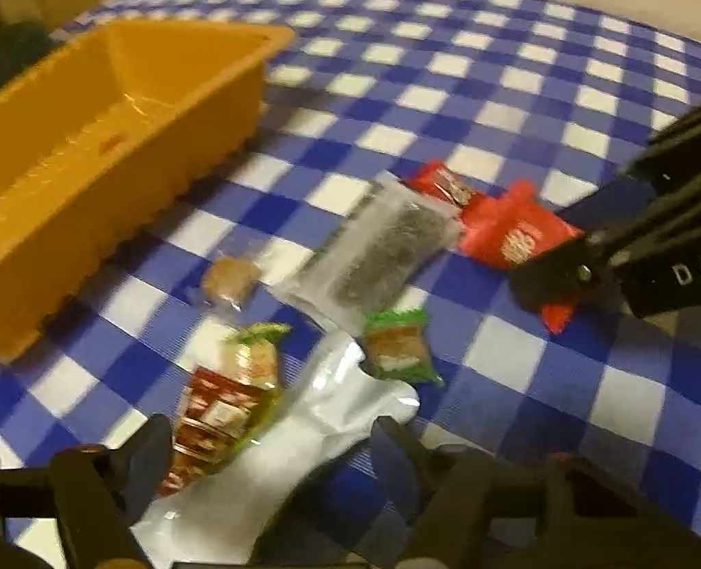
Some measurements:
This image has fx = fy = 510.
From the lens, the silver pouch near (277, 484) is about 16 cm away.
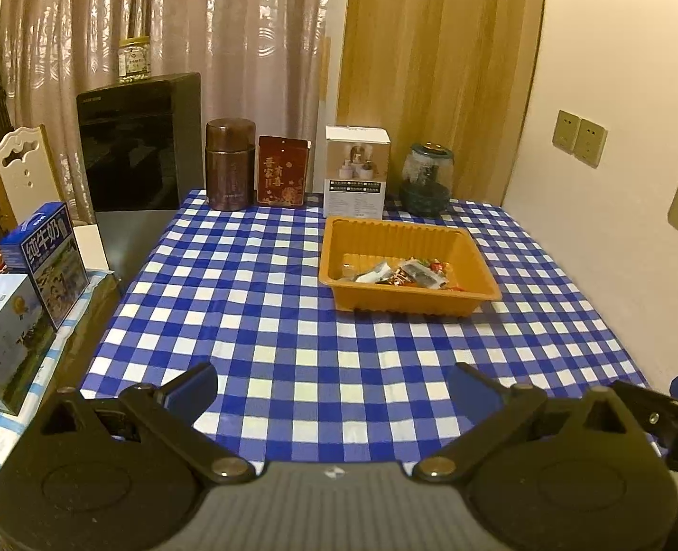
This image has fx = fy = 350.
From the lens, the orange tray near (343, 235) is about 66 cm away.
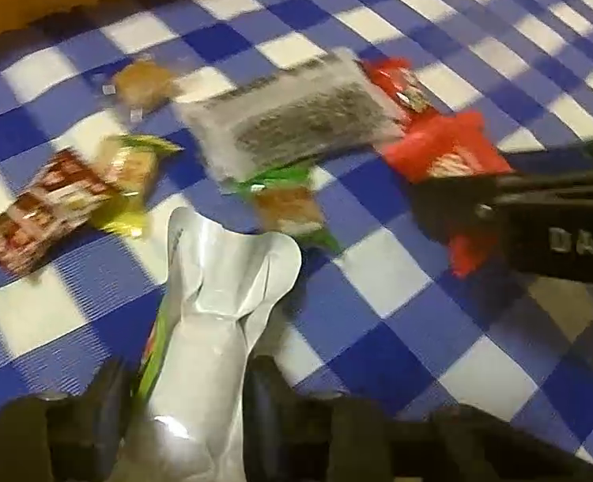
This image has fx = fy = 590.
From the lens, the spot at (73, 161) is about 21 cm away.
